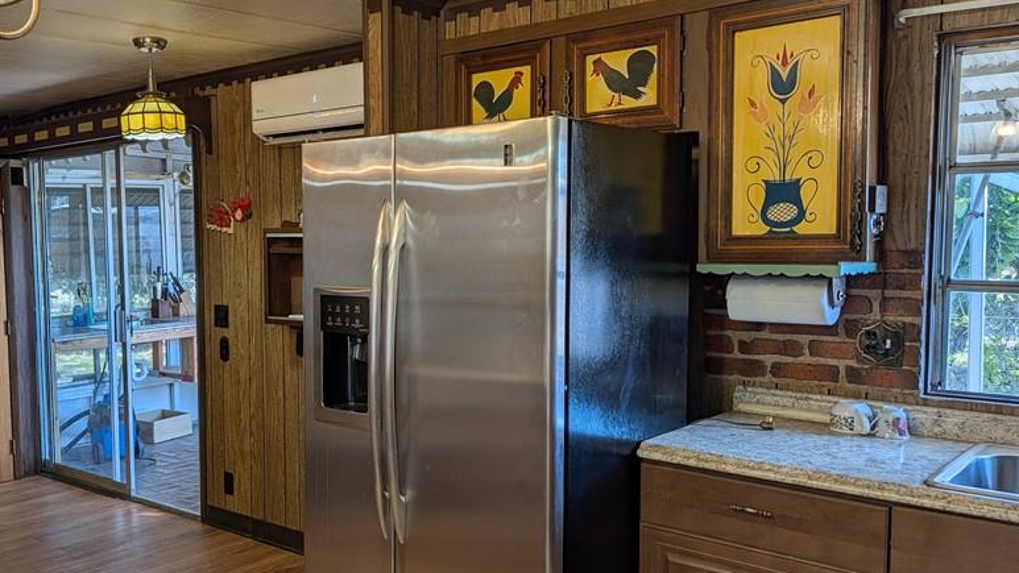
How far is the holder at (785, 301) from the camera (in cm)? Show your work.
Opposite edges: (724, 297), (843, 302)
Physical size ~ 33.9 cm
Apparent size = sqrt((843 - 724)**2 + (302 - 297)**2) = 119 px
Focal length ~ 930 px
Depth = focal length * physical size / apparent size = 930 * 33.9 / 119 = 264.9 cm
